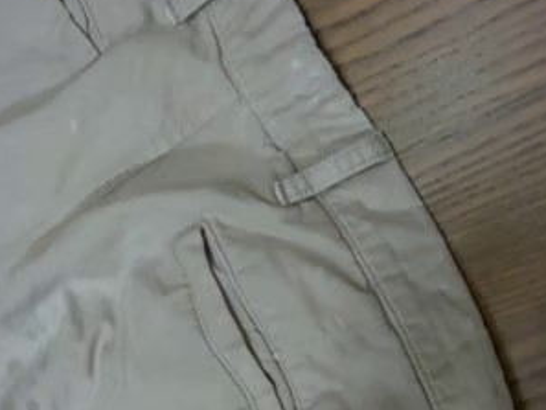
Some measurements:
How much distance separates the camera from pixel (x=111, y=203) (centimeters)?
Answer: 32.4 centimeters
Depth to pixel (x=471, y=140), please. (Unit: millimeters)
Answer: 250 millimeters
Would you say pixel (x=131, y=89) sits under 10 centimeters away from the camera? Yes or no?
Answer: no
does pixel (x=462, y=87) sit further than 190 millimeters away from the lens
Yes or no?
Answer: yes
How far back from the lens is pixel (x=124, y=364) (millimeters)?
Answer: 329 millimeters
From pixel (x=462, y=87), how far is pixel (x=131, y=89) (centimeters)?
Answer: 16.3 centimeters
